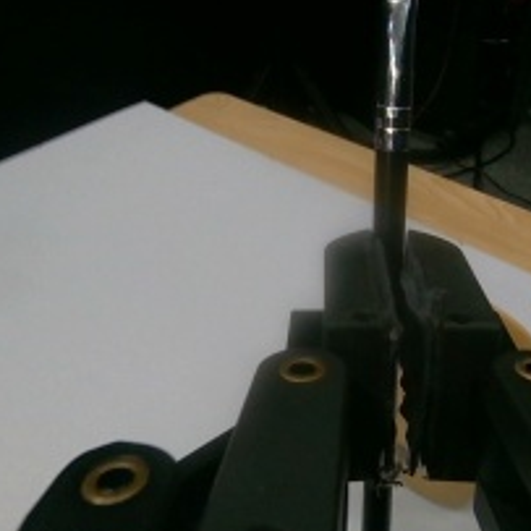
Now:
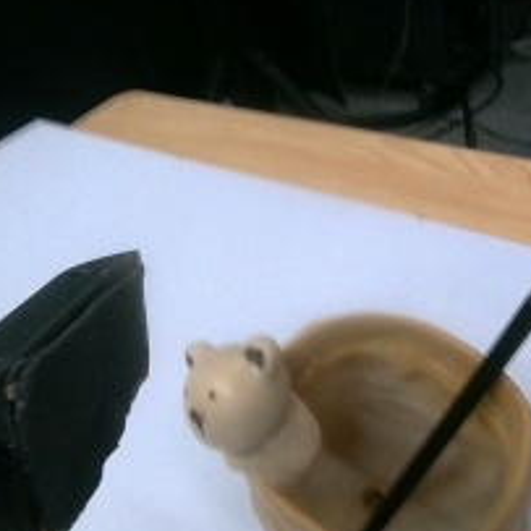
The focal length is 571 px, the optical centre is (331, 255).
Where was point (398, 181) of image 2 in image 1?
[442, 212]
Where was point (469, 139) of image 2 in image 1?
[476, 187]
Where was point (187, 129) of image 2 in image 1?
[271, 135]
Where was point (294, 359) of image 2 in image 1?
hidden
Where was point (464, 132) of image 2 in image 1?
[473, 179]
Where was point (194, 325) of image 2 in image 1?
[288, 286]
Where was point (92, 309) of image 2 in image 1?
on the gripper
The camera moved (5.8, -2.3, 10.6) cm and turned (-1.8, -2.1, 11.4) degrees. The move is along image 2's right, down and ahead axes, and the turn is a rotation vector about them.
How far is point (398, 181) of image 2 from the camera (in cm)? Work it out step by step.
Same point in image 1: (442, 212)
Lens distortion: small
Without the rotation = (442, 212) rotated by (1.8, 2.1, -11.4) degrees = (452, 170)
Disparity in x = 452 - 398 = 54 px
Pixels from centre = 452 - 331 = 121 px
Depth = (focal length · move right - pixels from centre · move ahead) / disparity = (571 · 5.8 - 121 · 10.6) / 54 = (3311.8 - 1282.6) / 54 = 2029.2 / 54 = 37.6 cm
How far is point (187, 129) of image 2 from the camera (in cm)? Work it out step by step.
Same point in image 1: (271, 135)
Lens distortion: small
Without the rotation = (271, 135) rotated by (1.8, 2.1, -11.4) degrees = (267, 129)
Disparity in x = 267 - 187 = 80 px
Pixels from centre = 267 - 331 = -64 px
Depth = (focal length · move right - pixels from centre · move ahead) / disparity = (571 · 5.8 - (-64) · 10.6) / 80 = (3311.8 - (-678.4)) / 80 = 3990.2 / 80 = 49.9 cm
